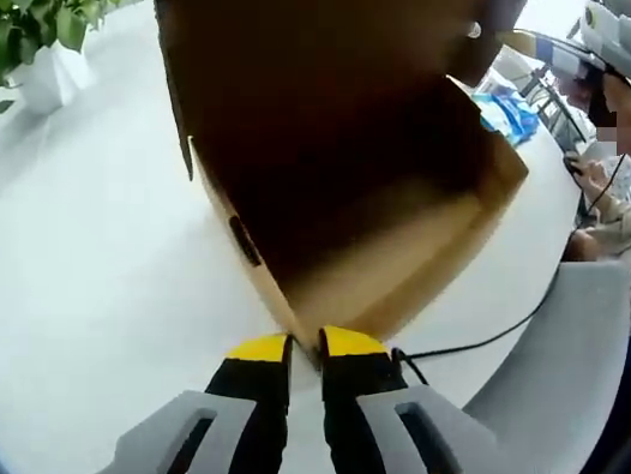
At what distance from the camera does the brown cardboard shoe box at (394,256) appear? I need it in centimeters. Close to 21.8 cm.
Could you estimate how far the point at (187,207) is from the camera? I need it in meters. 0.209 m, roughly.
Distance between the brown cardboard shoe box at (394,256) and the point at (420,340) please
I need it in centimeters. 8.4 cm or so.
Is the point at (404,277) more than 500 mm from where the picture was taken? no
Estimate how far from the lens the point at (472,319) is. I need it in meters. Depth: 0.222 m.
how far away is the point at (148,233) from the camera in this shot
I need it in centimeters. That's 19.3 cm.
